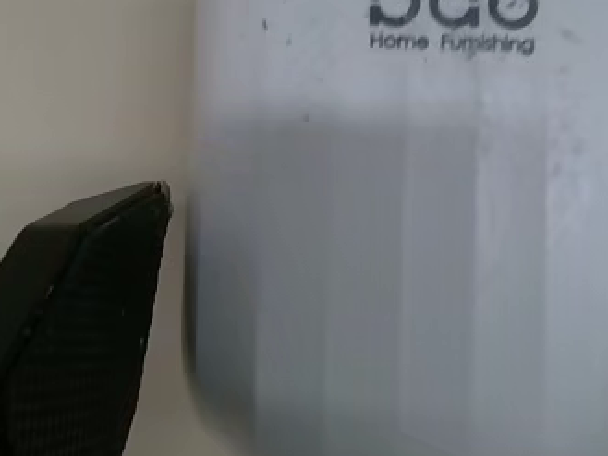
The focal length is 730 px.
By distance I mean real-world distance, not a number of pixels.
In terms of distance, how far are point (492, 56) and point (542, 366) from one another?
0.113 feet

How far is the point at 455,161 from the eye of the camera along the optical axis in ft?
0.260

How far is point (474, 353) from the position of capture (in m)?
0.078

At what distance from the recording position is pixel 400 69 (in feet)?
0.264

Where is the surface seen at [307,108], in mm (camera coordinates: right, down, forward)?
(1, -14, 82)

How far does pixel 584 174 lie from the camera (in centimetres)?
7.8

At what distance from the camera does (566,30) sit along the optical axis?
79 mm

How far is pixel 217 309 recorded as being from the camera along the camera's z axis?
0.281 ft

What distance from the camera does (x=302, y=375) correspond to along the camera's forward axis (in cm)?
8.1

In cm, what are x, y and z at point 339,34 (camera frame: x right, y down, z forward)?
(0.4, -2.2, 8.2)

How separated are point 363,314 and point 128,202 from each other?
0.114 ft

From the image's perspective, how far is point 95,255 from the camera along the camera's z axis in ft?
0.264

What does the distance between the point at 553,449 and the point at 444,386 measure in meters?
0.013

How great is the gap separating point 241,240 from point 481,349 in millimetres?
29

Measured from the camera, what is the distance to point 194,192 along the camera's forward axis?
9.0 centimetres

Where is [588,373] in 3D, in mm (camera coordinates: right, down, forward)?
(30, 16, 77)

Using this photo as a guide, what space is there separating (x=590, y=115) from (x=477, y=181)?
0.015m
